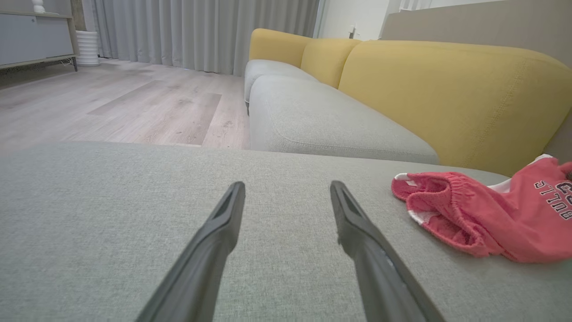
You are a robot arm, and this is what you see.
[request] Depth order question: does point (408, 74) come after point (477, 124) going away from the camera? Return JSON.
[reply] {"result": true}
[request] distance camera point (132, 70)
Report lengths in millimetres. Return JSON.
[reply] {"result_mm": 2414}
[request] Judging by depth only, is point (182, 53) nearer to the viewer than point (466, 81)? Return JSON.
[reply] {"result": false}
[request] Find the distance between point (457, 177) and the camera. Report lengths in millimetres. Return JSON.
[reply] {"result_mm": 241}
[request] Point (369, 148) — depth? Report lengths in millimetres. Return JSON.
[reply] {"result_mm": 620}
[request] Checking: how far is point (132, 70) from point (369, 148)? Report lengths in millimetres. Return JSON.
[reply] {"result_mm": 2874}
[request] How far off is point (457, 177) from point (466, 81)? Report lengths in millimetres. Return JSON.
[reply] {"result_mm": 634}
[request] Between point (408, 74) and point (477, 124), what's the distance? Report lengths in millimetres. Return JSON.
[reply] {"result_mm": 390}
